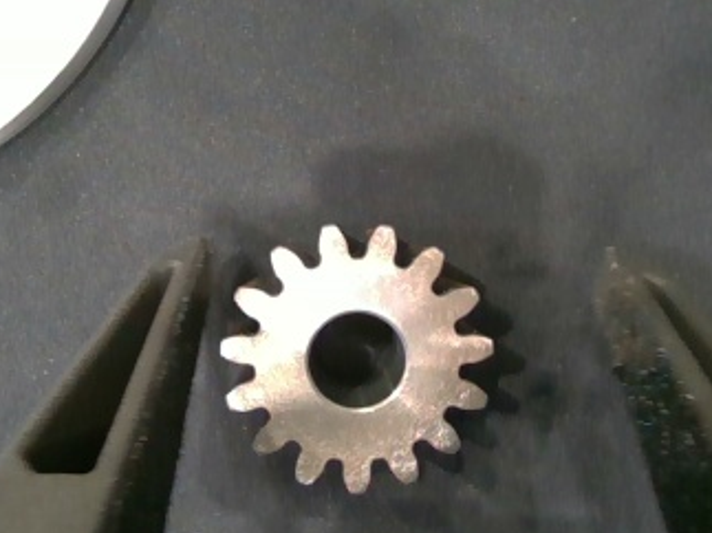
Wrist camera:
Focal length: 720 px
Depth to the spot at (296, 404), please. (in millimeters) 112
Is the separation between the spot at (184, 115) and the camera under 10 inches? Yes.
